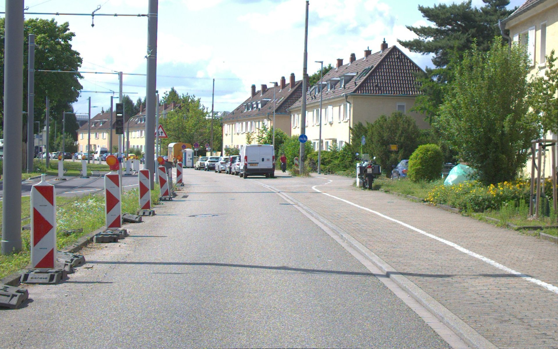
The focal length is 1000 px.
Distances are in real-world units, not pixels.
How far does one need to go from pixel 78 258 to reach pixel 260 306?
474 cm

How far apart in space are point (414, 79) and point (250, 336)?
70.9 m

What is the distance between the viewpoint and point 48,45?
7699 cm

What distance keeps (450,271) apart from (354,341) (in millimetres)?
5129

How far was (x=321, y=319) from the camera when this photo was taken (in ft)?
30.3

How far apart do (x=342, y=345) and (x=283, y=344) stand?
0.49m

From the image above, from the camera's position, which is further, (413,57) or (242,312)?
(413,57)

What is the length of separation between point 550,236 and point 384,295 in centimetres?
815

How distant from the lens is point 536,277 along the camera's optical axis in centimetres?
1239

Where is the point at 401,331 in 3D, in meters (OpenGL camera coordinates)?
(1.09, -1.40, -8.74)

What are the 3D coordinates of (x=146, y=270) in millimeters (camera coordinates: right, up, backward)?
(-1647, -1253, -12592)

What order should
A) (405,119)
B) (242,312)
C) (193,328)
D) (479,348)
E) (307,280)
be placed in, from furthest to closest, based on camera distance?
(405,119)
(307,280)
(242,312)
(193,328)
(479,348)

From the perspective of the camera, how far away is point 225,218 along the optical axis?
75.4ft

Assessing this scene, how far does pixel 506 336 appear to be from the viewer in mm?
8428

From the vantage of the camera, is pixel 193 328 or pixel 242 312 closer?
pixel 193 328

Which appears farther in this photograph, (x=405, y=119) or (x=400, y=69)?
(x=400, y=69)

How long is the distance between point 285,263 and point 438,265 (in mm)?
2130

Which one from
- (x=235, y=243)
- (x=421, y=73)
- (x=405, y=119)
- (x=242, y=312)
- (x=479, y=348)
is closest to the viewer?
(x=479, y=348)

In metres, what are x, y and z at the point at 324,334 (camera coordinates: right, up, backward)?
(0.40, -1.37, -8.45)

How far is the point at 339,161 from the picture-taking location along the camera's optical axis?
7356cm

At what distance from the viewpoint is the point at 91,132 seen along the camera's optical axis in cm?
1229

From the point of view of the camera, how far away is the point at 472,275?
12586 millimetres

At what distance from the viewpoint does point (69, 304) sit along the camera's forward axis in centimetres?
1009
